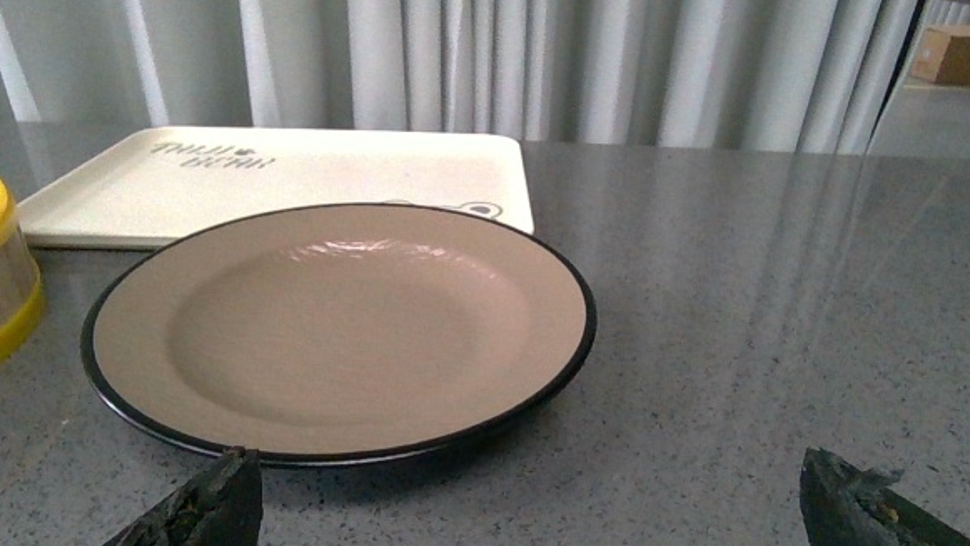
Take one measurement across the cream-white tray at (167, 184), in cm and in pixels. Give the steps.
Actual size ≈ 40.5 cm
Edge pixels: (38, 193), (523, 171)
Size in the image = sqrt((523 - 38)^2 + (193 - 171)^2) = 485 px
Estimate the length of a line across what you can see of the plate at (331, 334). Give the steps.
Actual size ≈ 21.4 cm
Edge pixels: (82, 344), (594, 324)
Size in the image = sqrt((594 - 82)^2 + (344 - 324)^2) = 512 px
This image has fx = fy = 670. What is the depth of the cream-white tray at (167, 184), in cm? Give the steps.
Distance = focal length * actual size / size in the image = 670 * 40.5 / 485 = 55.9 cm
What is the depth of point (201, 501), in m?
0.083
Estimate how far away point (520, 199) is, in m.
0.540
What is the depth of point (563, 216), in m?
0.539
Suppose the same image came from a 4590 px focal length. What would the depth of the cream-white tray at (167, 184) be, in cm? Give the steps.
Distance = focal length * actual size / size in the image = 4590 * 40.5 / 485 = 383.3 cm
